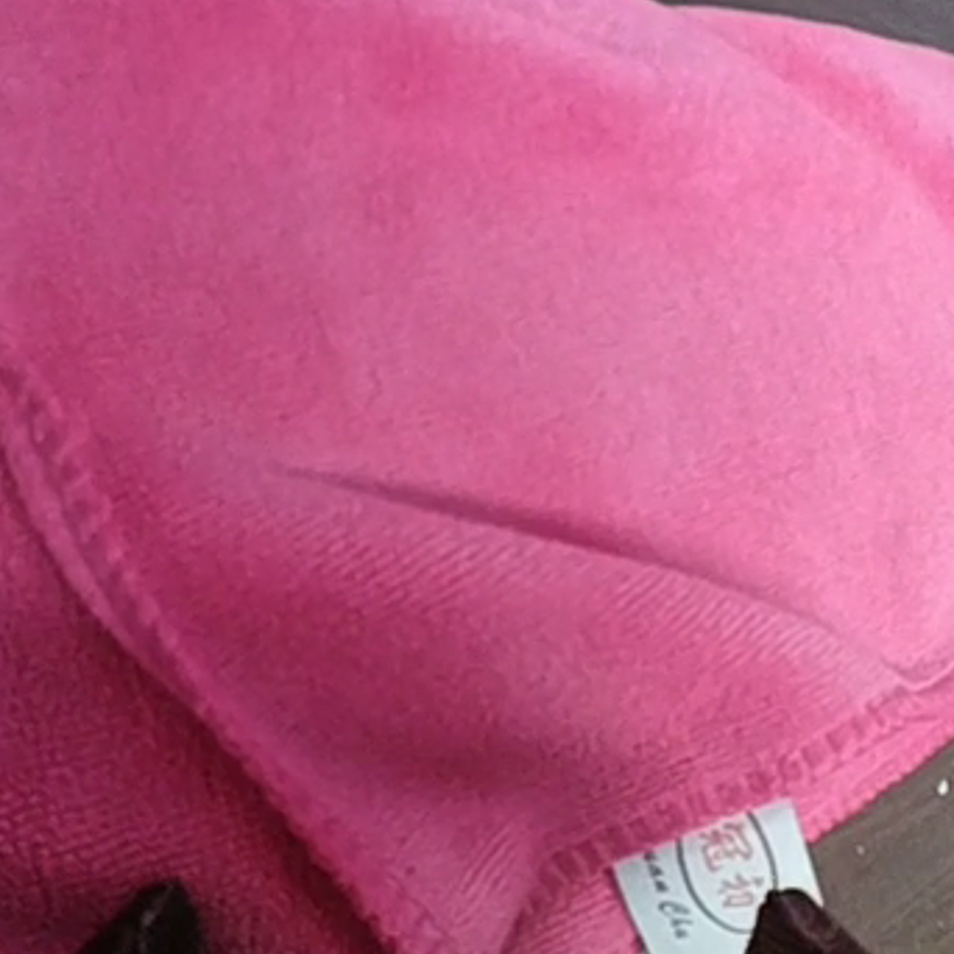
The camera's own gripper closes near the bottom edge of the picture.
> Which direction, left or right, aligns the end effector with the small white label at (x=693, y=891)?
right
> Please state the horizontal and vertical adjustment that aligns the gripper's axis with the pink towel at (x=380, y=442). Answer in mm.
left by 12 millimetres / up by 42 millimetres
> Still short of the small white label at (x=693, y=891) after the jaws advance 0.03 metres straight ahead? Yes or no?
no
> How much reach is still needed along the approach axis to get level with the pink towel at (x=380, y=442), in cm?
3.9 centimetres
